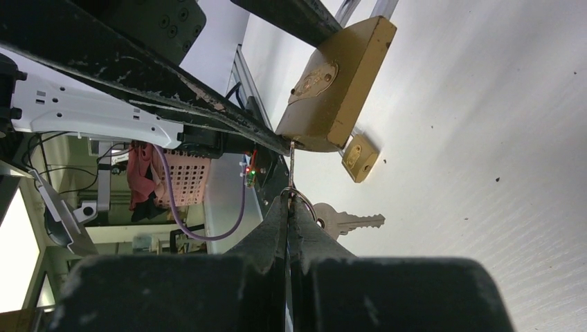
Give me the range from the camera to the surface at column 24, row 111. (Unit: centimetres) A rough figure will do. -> 35 cm
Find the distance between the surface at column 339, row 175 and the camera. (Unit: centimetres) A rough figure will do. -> 33 cm
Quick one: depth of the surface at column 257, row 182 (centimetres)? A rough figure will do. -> 55 cm
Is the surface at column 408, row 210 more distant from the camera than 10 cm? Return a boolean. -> true
